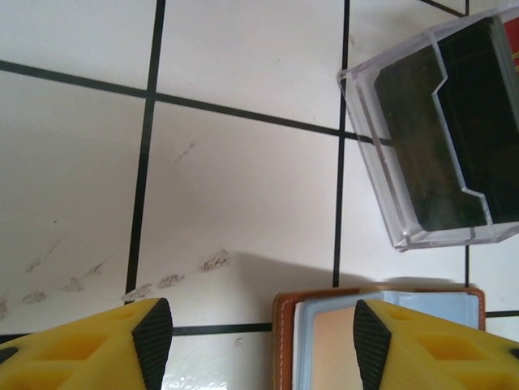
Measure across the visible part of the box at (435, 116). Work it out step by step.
Actual size ≈ 10.9 cm
Edge pixels: (426, 31), (449, 246)
Apparent size = √((449 - 426)² + (246 - 31)²) = 216 px
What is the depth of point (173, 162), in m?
0.141
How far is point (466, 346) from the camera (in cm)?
6.7
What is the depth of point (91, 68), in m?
0.131
